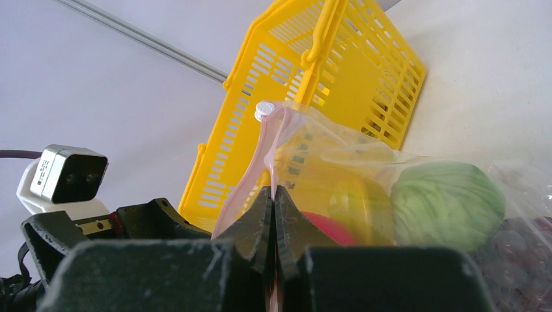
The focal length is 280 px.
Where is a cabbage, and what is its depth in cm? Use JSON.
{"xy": [447, 198], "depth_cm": 24.3}
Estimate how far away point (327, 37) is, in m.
0.33
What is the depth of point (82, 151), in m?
0.24
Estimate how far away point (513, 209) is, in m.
0.31
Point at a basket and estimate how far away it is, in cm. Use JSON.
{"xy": [327, 56], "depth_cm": 33.4}
